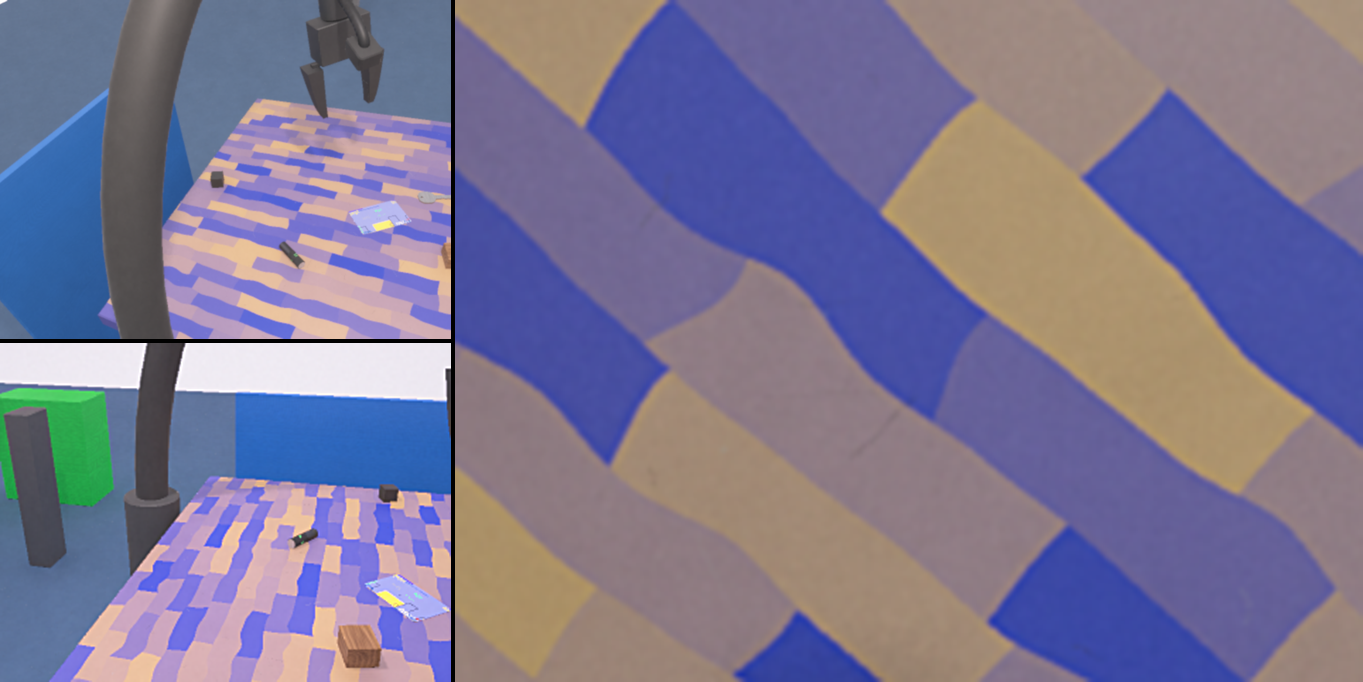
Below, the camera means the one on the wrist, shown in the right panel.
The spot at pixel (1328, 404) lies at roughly 11.4 in from the camera.
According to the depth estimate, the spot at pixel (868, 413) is 11.9 in from the camera.
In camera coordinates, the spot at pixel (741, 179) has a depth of 11.5 in.
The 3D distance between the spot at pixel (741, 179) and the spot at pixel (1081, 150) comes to 2.3 in.
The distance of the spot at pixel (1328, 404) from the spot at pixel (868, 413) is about 3.2 in.
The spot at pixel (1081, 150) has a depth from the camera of 11.2 in.
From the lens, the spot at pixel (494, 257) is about 11.9 in away.
